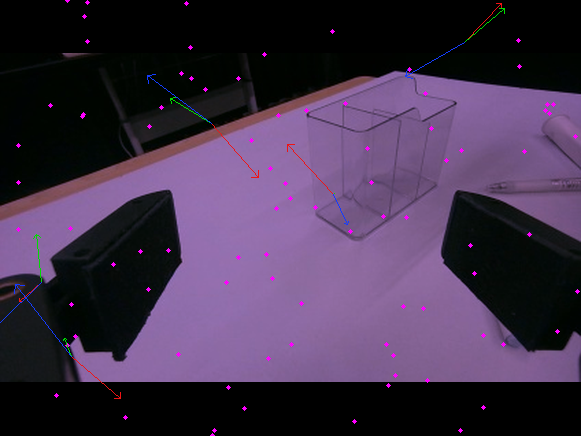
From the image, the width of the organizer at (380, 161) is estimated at 0.135 m.
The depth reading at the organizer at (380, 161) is 0.227 m.
